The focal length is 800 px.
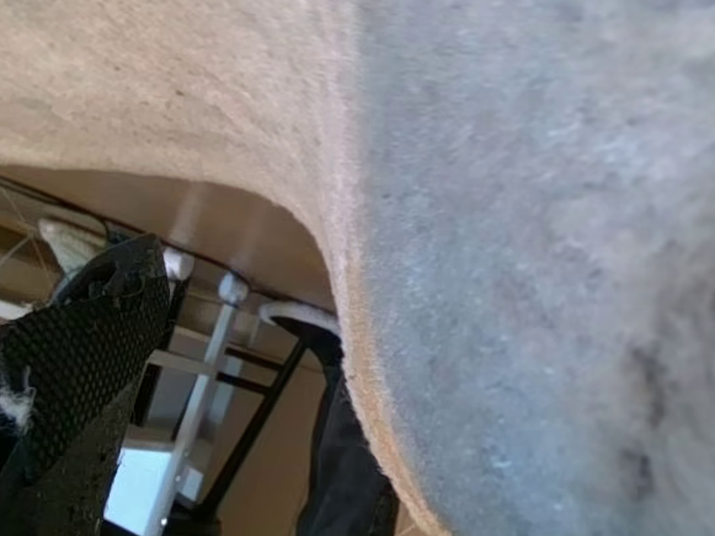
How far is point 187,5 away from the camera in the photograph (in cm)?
26.0

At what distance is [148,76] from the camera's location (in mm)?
353

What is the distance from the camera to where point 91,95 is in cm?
41.7

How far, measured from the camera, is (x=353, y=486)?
1.164 meters

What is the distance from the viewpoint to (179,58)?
0.313 meters

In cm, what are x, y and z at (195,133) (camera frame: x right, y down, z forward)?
(-8.4, -6.9, 42.2)

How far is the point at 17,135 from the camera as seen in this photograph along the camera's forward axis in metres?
0.618

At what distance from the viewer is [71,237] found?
4.577 feet

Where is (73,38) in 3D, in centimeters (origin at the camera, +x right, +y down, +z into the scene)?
(-11.6, -9.3, 33.6)

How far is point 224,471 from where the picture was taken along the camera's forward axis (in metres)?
1.867

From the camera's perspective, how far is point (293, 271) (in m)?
1.044
